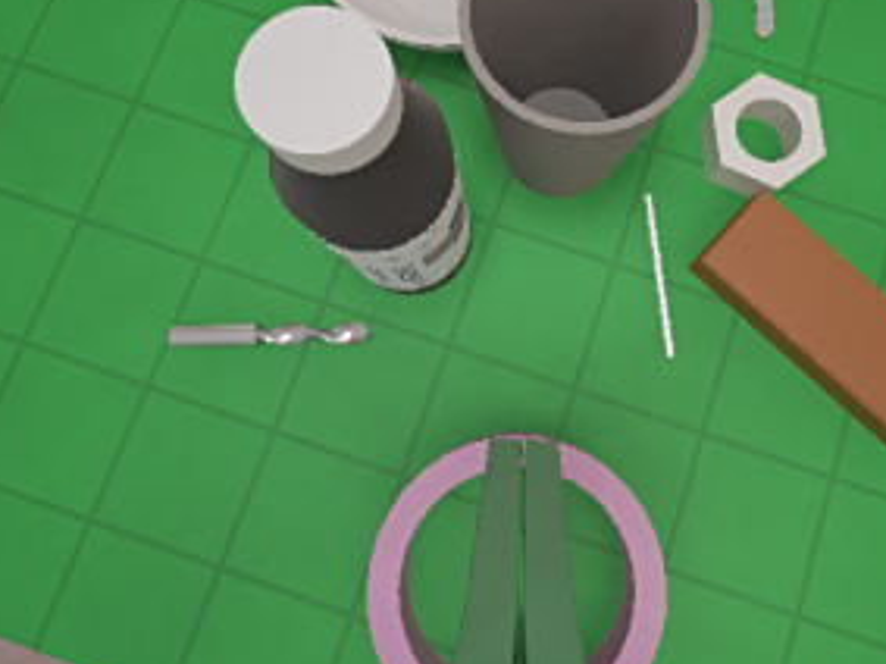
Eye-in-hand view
(1) Between the block at (834, 324) and the bottle, which lies closer to the gripper fingers?
Solution: bottle
(2) In 3D, how far are the fingertips from the drill bit at (261, 333) (mm)?
Solution: 162
(3) Do I correct left or right to get aligned with the cup?
Solution: right
(4) Am I, at my fingertips, closer than 490 mm to the nut?
Solution: Yes.
